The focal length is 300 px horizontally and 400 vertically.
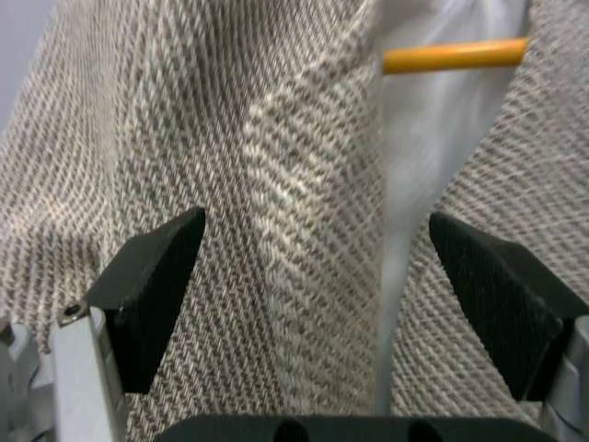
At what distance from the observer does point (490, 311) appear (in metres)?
0.093

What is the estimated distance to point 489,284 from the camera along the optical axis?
0.306 ft

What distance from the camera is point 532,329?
0.078 m

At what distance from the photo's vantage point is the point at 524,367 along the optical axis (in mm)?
81

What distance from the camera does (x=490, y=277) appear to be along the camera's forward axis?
9.3cm

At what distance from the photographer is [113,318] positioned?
0.243ft
